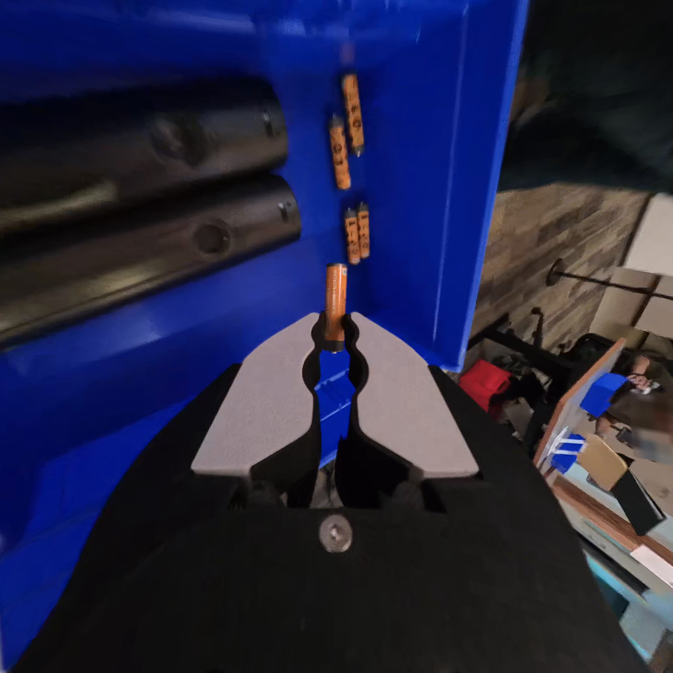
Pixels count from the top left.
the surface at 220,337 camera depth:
20.8 cm
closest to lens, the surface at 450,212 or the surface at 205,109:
the surface at 205,109
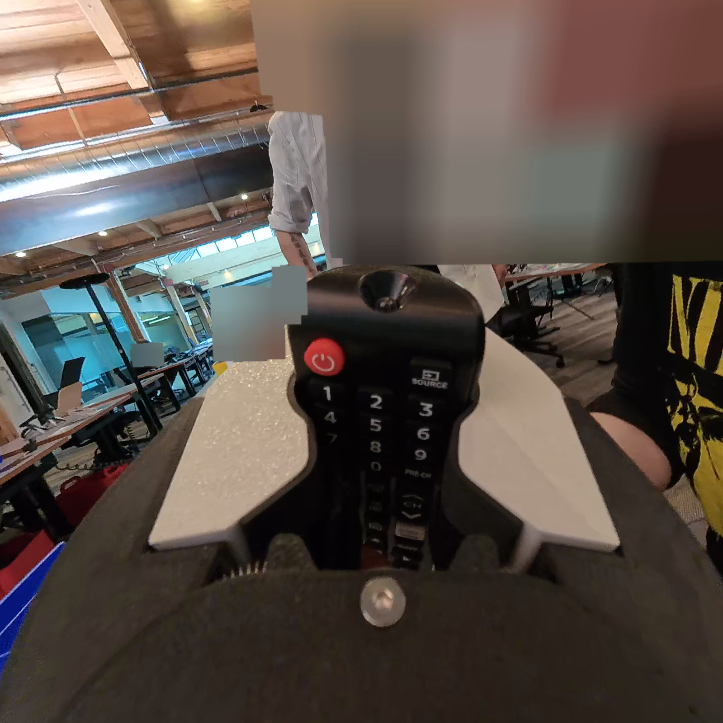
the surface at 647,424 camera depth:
32.5 cm
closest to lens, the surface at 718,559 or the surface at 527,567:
the surface at 527,567
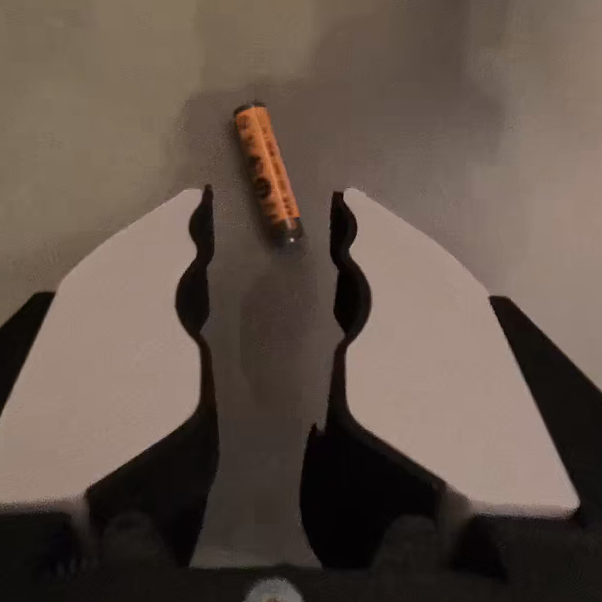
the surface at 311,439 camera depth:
17.1 cm
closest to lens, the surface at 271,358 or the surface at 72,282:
the surface at 72,282
